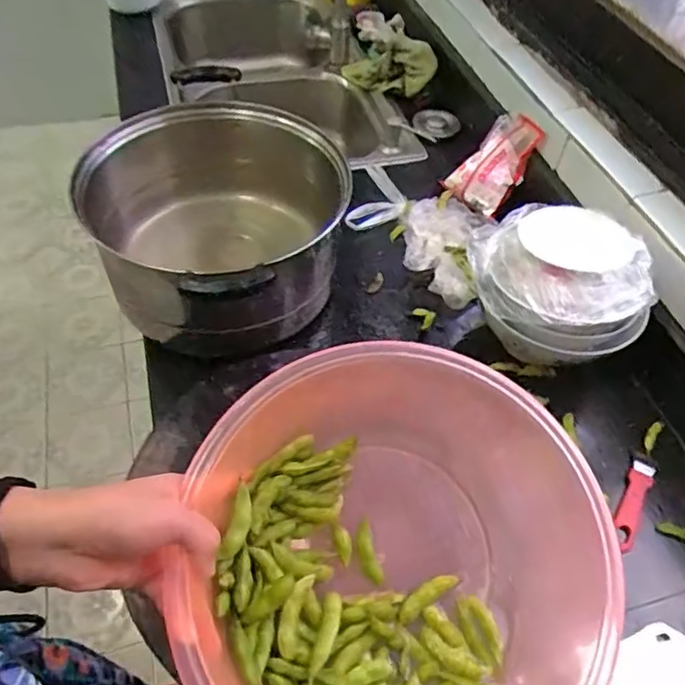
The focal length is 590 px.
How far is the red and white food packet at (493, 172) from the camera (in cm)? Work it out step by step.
Endpoints: (534, 122), (463, 202)
Actual size ≈ 16.7 cm
Apparent size = sqrt((534 - 463)^2 + (202 - 122)^2) = 107 px
Distance = focal length * actual size / apparent size = 590 * 16.7 / 107 = 92.1 cm
